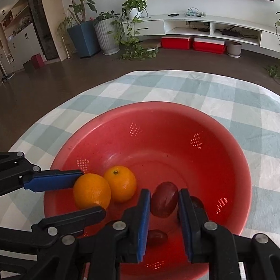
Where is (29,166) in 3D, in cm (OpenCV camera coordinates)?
(-10.2, 2.2, 13.0)

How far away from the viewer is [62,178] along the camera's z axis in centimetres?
14.2

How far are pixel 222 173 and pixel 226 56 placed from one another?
1838 mm

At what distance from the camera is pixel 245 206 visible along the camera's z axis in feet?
0.34

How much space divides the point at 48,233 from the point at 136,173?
5.40 inches

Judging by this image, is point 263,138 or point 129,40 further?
point 129,40

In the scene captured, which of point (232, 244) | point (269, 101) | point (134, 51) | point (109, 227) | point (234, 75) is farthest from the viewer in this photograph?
point (134, 51)

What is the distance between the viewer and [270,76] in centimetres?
114.7

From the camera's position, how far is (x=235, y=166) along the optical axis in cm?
12.9

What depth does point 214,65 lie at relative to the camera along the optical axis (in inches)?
54.22

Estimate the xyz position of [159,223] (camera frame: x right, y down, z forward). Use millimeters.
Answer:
(19, 87, 161)

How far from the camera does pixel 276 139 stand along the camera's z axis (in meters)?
0.20

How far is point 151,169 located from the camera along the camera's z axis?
0.682ft

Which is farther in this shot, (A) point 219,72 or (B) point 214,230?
(A) point 219,72

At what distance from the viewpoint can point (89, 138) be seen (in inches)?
7.84

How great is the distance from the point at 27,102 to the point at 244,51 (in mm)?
2717

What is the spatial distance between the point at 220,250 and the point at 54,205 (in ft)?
0.47
